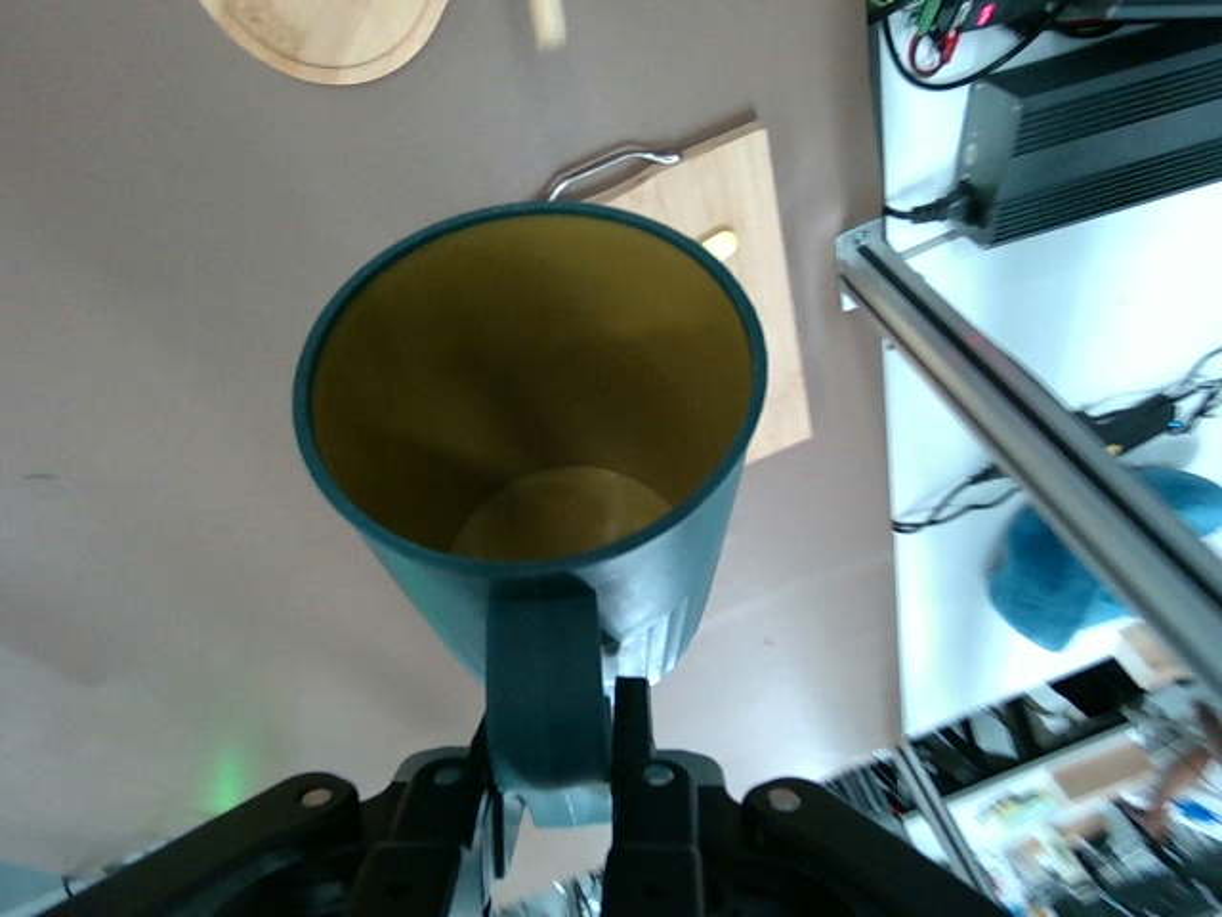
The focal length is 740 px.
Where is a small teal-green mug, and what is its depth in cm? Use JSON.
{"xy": [527, 392], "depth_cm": 16.1}
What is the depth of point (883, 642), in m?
1.165
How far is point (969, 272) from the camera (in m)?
0.678
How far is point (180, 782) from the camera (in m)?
0.899
